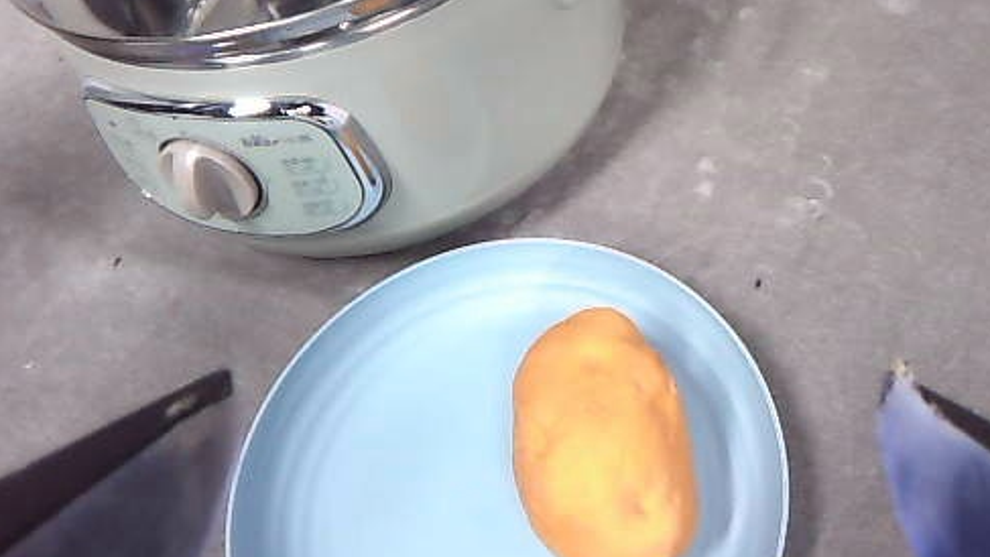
What depth does the camera see the knob at (210, 179) at?

about 14 inches

Does the knob at (210, 179) measure less than 1 inch from side to side?

no

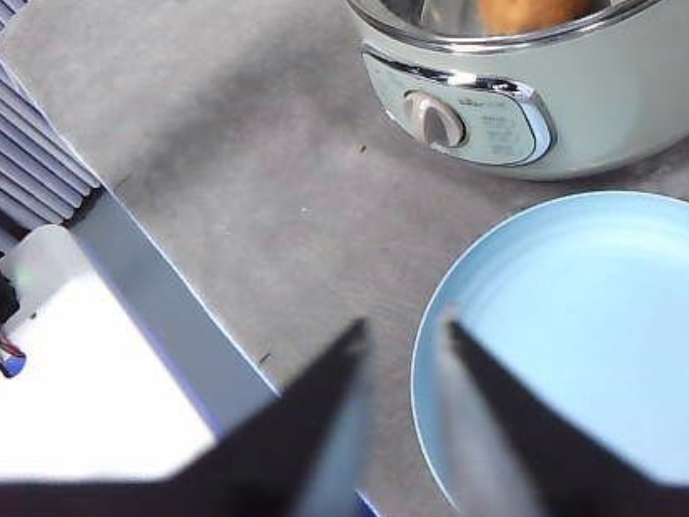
What depth does the camera see the round knob at (435, 123) at?

about 16 inches

Does the round knob at (435, 123) measure less than 0.6 inches from side to side?

no

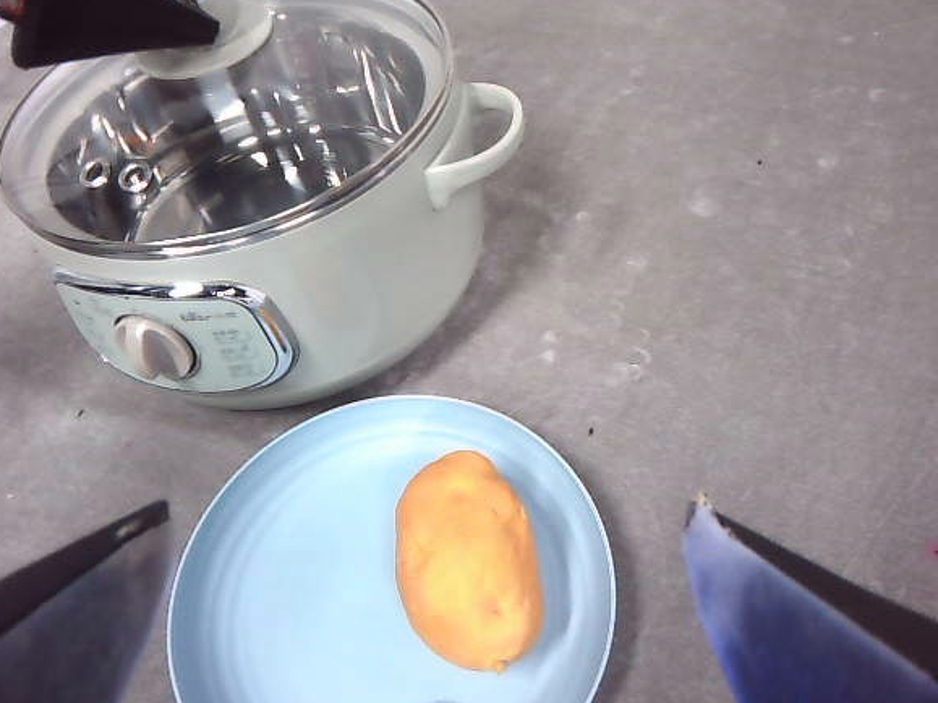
What depth does the camera see the lid at?

about 18 inches

Does the potato measure less than 3.6 inches from side to side?

yes

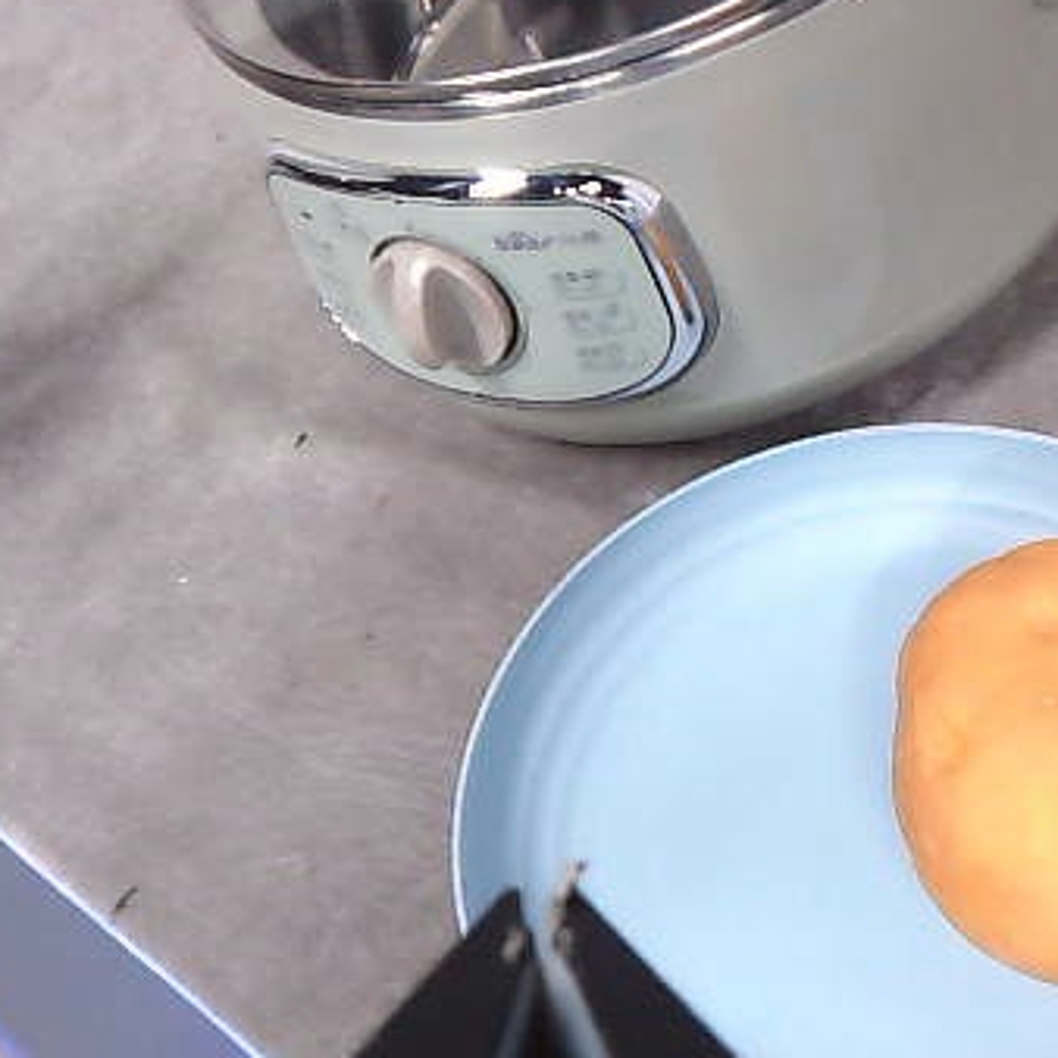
What depth does the camera see the lid at?

about 18 inches

